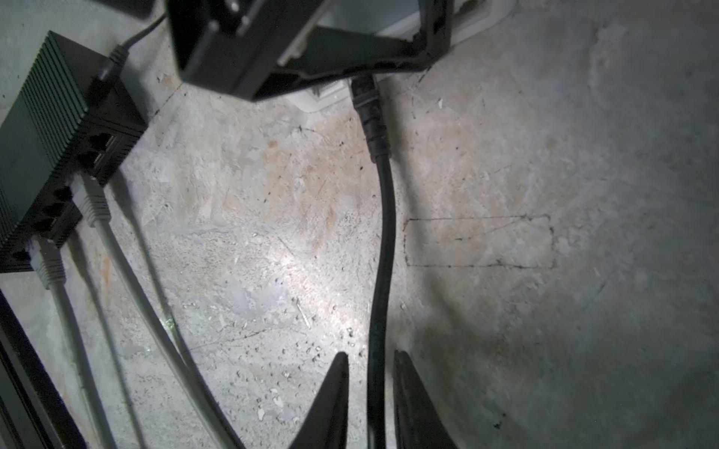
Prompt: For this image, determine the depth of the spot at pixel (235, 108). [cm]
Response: Close to 14 centimetres.

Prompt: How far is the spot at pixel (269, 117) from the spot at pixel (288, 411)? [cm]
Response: roughly 14 centimetres

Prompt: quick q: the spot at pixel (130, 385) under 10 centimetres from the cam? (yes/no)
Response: No.

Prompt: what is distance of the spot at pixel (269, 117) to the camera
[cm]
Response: I'd estimate 13 centimetres.

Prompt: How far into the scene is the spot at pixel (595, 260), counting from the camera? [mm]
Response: I'd say 88 millimetres.

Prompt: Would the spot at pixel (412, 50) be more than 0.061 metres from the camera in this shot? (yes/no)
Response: Yes.

